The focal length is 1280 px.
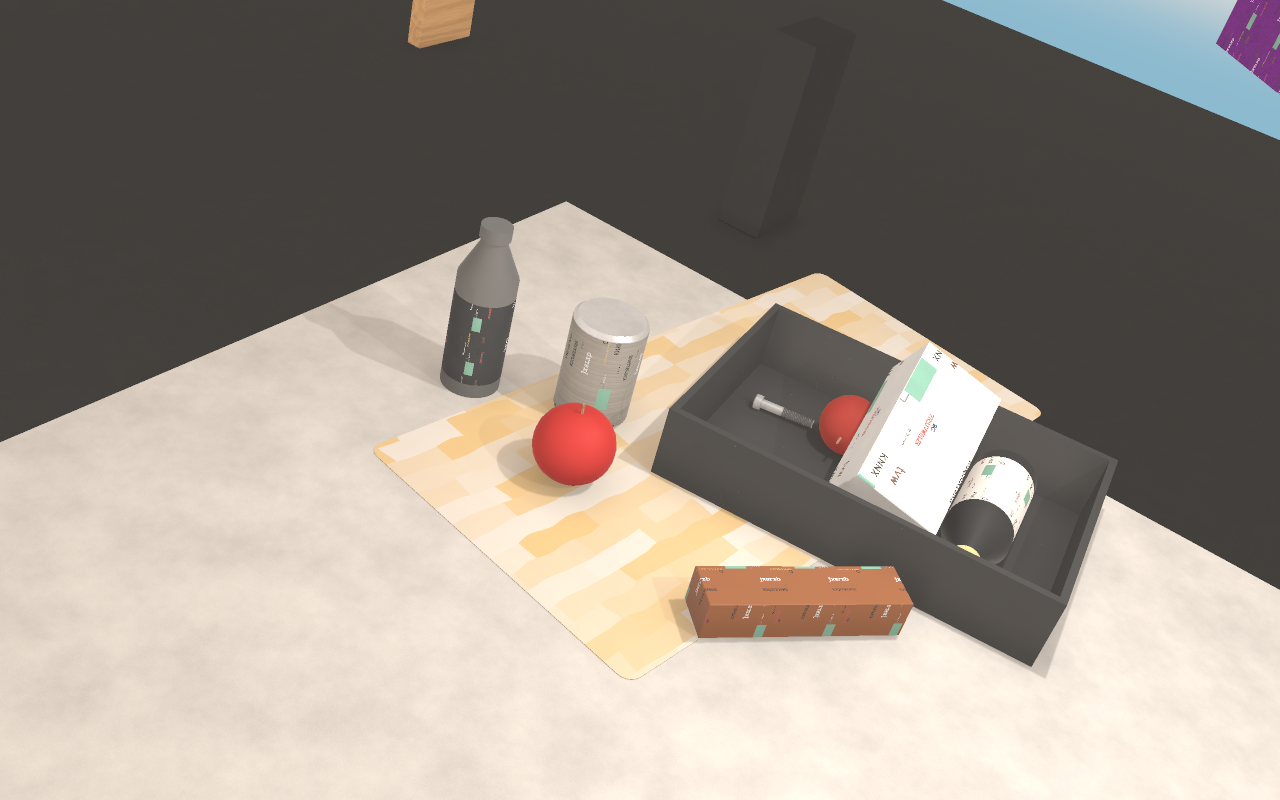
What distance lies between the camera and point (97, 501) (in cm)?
102.0

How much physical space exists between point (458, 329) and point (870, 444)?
0.395m

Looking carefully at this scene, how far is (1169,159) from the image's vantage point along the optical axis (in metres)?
4.517

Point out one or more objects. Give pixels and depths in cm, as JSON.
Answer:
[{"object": "bottle", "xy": [991, 505], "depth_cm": 117.3}, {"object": "can", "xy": [603, 357], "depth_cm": 118.9}]

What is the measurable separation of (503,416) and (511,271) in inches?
5.60

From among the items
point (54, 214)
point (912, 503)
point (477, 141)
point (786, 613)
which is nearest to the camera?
point (786, 613)

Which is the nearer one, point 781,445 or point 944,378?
point 944,378

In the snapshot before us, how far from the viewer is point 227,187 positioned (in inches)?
114.54

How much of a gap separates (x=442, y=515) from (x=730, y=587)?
0.831 feet

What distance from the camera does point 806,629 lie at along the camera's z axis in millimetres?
1070

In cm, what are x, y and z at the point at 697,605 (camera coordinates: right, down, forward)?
(4.7, 16.8, 105.0)

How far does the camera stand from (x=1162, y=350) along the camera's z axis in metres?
3.302

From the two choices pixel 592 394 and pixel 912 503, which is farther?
pixel 592 394

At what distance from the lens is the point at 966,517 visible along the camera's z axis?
3.825ft

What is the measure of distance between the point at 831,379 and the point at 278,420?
57.4cm

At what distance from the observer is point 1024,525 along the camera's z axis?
1270 millimetres

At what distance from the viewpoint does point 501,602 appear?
40.56 inches

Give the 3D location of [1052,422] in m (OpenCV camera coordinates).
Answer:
(0.928, 0.051, 2.889)
